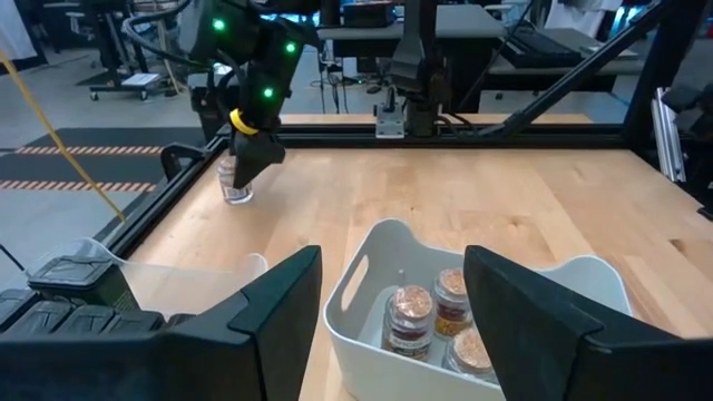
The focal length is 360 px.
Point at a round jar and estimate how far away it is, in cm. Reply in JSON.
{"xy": [236, 195], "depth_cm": 50.6}
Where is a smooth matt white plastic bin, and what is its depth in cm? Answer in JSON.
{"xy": [384, 377], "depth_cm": 23.4}
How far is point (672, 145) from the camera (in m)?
0.540
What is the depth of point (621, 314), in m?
0.065
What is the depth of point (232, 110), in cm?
42.8
